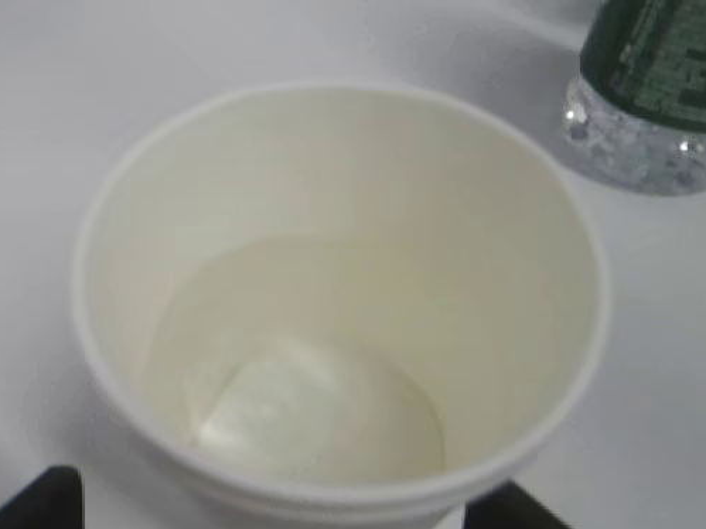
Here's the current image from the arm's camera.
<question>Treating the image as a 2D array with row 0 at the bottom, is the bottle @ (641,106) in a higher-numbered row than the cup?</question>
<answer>Yes.</answer>
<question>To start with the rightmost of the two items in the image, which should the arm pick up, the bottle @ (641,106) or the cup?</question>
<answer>The bottle.</answer>
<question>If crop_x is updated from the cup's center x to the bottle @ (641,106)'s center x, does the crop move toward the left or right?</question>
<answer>Right.</answer>
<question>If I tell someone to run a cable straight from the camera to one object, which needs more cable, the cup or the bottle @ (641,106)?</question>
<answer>The bottle.</answer>
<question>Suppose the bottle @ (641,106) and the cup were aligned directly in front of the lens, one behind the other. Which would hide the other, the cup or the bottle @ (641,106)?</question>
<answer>The cup.</answer>
